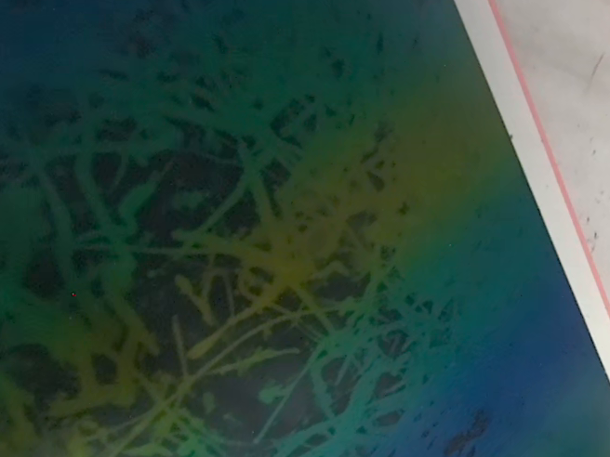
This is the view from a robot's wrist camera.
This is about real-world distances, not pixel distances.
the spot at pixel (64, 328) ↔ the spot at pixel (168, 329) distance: 0.017 meters.
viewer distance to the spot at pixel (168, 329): 0.141 meters.
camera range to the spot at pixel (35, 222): 0.133 meters.
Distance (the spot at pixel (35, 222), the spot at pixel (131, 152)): 0.019 meters.
